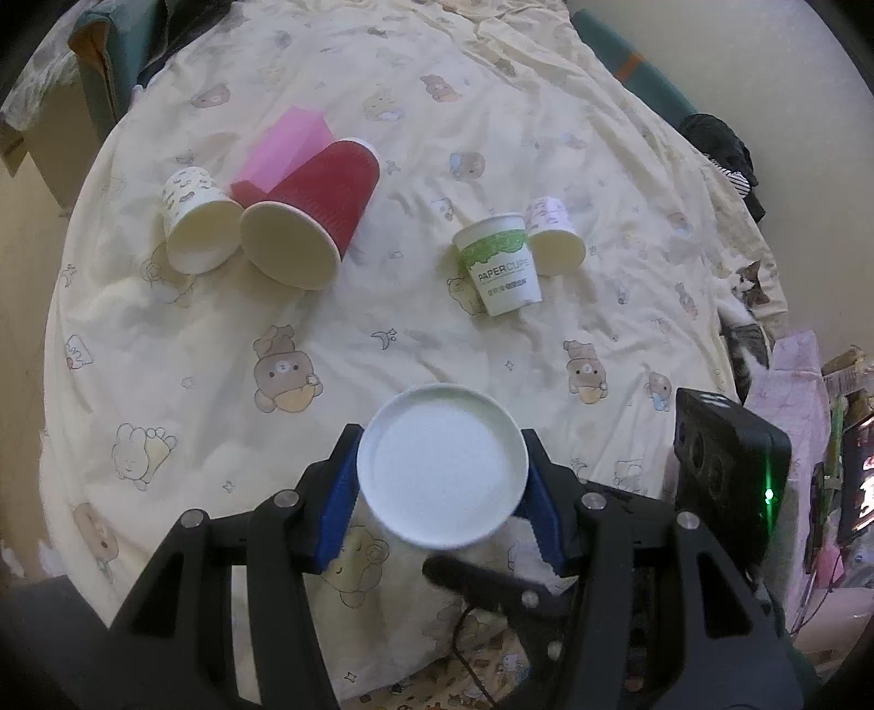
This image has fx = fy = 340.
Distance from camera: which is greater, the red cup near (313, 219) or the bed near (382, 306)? the bed
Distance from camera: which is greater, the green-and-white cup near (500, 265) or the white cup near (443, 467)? the green-and-white cup
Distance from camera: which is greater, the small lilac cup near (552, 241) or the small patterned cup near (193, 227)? the small lilac cup
